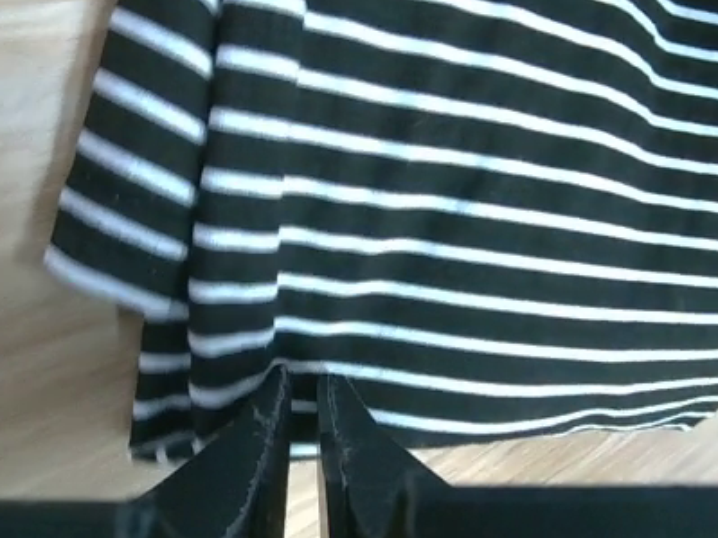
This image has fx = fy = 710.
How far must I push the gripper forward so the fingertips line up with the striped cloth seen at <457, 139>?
I'd say 45 mm.
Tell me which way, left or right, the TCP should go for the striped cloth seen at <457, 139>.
Right!
